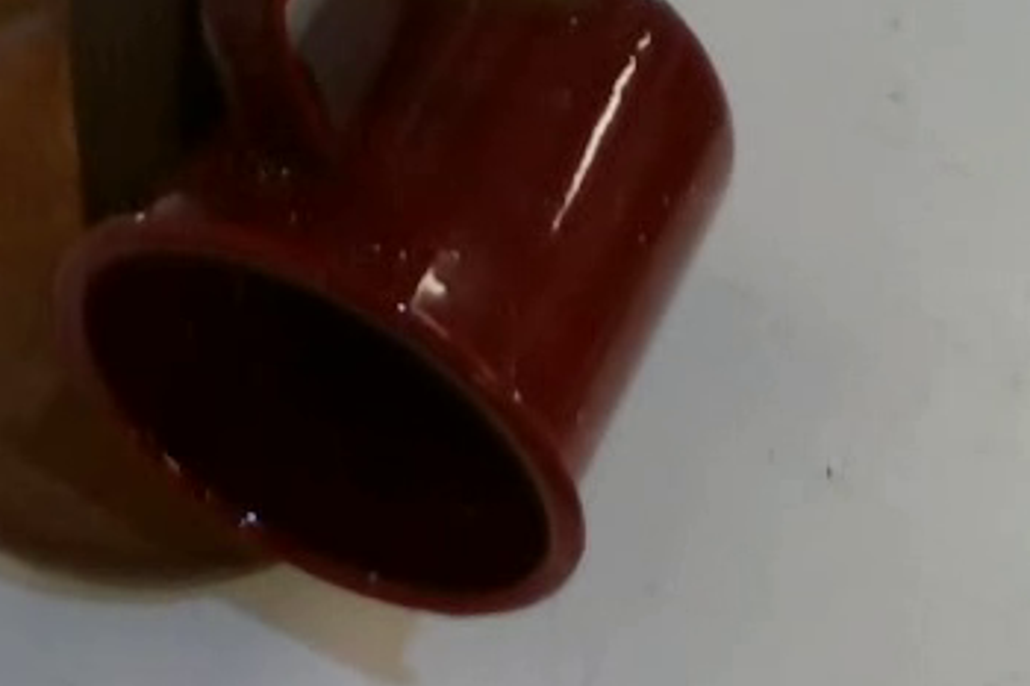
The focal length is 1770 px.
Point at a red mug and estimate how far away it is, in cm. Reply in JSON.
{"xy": [339, 419], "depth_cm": 34.4}
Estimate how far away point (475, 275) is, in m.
0.27
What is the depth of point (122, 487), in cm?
37.5
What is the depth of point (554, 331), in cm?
27.8
